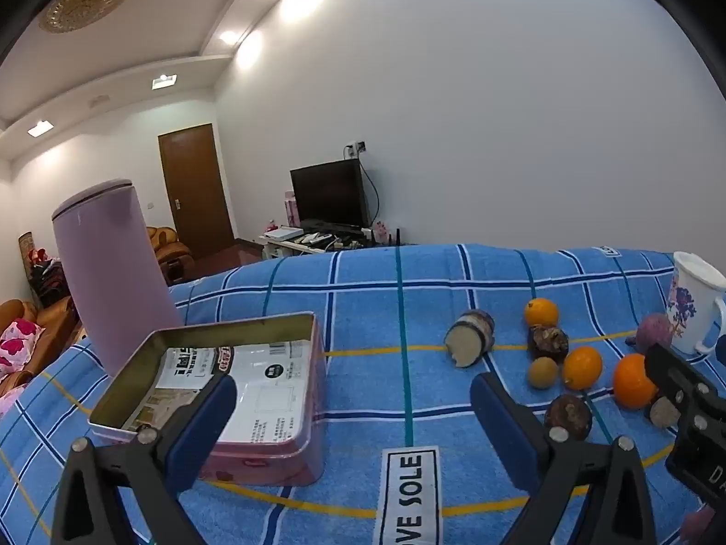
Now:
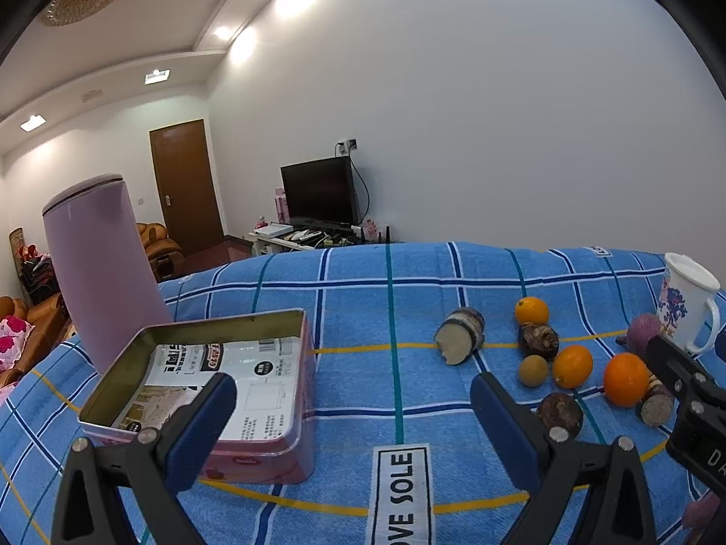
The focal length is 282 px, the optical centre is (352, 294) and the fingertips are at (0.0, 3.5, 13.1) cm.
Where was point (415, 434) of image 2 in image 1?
[425, 437]
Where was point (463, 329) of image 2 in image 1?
[473, 332]
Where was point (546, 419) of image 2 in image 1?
[555, 421]
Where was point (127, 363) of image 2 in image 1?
[137, 366]
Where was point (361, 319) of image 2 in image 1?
[371, 321]
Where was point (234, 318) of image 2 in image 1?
[244, 321]
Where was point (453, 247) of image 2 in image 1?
[462, 249]
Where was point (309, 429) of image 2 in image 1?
[319, 431]
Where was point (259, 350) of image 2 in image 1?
[269, 353]
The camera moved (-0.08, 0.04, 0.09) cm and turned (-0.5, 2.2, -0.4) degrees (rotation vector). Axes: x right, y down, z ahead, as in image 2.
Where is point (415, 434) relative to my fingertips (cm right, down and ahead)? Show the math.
Match in image 1: (425, 437)
Lens distortion: too large to triangulate
Depth by eye ≈ 17.2 cm
Right of the camera ≈ 4.3 cm
Down from the camera ≈ 9.5 cm
Offset = (right, down, depth) - fingertips = (4.3, 9.5, 17.2) - (0.0, 3.5, 13.1) = (4.3, 6.0, 4.1) cm
If I closed now, would that point be between the fingertips? no
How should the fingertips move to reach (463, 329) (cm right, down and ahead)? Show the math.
Match in image 1: (473, 332)
Lens distortion: small
Without the rotation = (473, 332) rotated by (0.5, -2.2, 0.4) degrees = (460, 330)
Disparity in x = 460 - 463 = -3 px, too small to triangulate
Depth by eye ≈ 22.7 cm
Right of the camera ≈ 9.5 cm
Down from the camera ≈ 3.0 cm
Offset = (right, down, depth) - fingertips = (9.5, 3.0, 22.7) - (0.0, 3.5, 13.1) = (9.5, -0.5, 9.6) cm
If I closed now, would that point be between the fingertips? no
